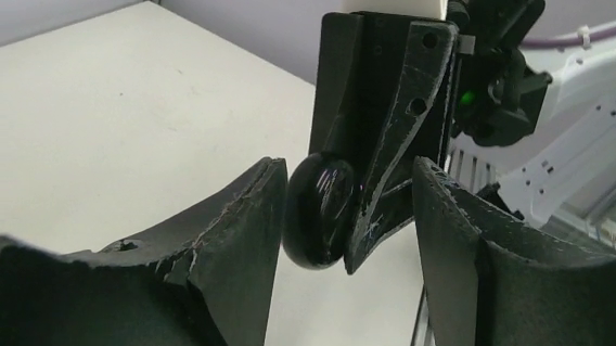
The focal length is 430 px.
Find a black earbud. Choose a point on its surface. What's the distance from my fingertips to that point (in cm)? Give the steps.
Where the fingertips would meet: pixel (347, 166), depth ~ 14.9 cm
Black earbud: pixel (321, 196), depth ~ 16.2 cm
Ahead = object depth - fingertip depth = 16.2 - 14.9 = 1.3 cm
Right of the fingertips ~ -1.0 cm
Down from the fingertips ~ 1.3 cm
Straight-line distance = sqrt(ahead**2 + right**2 + down**2) = sqrt(1.3**2 + (-1.0)**2 + 1.3**2) = 2.1 cm
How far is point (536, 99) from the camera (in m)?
0.332
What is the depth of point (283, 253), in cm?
52.2
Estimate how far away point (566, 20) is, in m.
0.692
